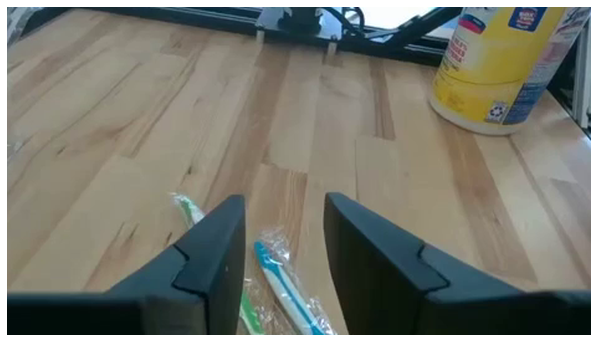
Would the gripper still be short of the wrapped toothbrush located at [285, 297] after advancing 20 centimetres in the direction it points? No.
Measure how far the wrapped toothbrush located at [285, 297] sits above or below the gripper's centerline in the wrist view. Down: 13.0 centimetres.
